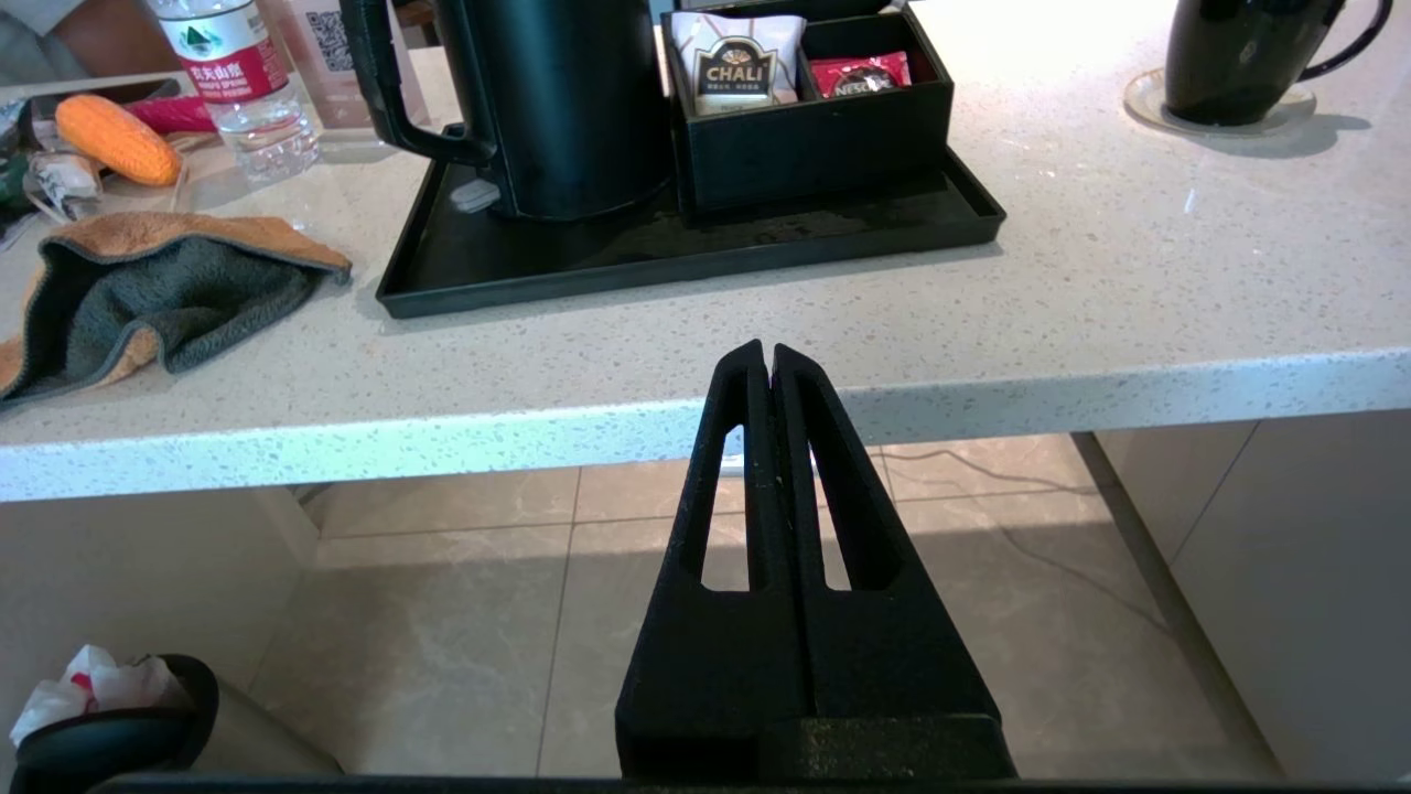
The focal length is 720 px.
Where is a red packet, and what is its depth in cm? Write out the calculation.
Location: (850, 75)
Endpoints: (815, 79), (907, 68)
Apparent size = sqrt((907 - 815)^2 + (79 - 68)^2) = 93 px
Actual size: about 6.2 cm
Depth = focal length * actual size / apparent size = 720 * 6.2 / 93 = 48.0 cm
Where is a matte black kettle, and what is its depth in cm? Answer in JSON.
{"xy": [556, 78], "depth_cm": 41.8}
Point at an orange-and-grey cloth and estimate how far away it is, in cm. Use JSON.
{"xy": [159, 285], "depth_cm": 41.8}
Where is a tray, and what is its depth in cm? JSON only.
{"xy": [477, 260], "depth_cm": 45.0}
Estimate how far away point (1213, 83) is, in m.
0.484
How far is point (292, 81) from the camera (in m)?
0.554
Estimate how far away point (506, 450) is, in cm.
36.5
